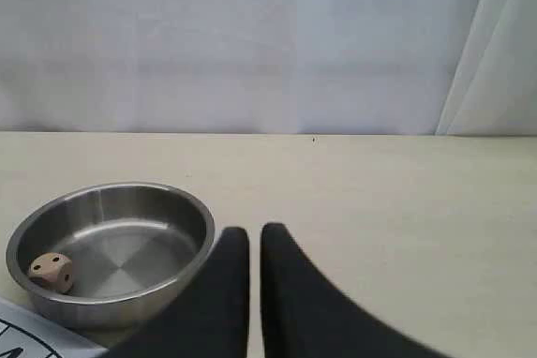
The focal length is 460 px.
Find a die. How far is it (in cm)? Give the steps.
Position in the image: (51, 271)
Endpoints: (32, 264), (71, 277)
Apparent size = √((71 − 32)² + (277 − 264)²) = 41 px
True size ≈ 3.5 cm
Depth = focal length × true size / apparent size = 460 × 3.5 / 41 = 39.3 cm
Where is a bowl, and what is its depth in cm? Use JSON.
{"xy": [107, 311], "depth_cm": 35.7}
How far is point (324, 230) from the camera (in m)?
0.510
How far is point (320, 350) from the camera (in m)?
0.061
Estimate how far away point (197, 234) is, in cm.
45.8
